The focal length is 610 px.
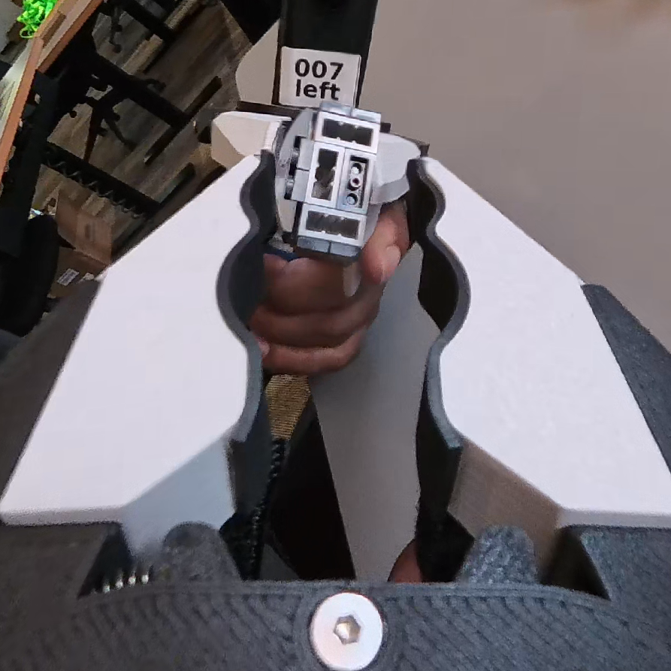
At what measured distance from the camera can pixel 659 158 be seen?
0.25 m

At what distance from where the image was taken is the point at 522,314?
0.09 meters

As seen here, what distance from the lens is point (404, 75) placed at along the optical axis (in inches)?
15.25

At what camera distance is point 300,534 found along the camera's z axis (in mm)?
328

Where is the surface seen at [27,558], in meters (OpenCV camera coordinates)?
(-0.030, 0.020, 0.065)

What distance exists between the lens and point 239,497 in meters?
0.08

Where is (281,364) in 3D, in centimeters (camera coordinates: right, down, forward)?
(-2.3, 0.9, 27.3)

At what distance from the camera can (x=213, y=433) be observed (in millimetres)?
75

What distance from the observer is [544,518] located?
0.07 m

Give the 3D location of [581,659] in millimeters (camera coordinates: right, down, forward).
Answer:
(20, 25, 55)

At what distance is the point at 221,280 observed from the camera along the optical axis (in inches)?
3.73

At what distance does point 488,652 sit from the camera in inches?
2.18
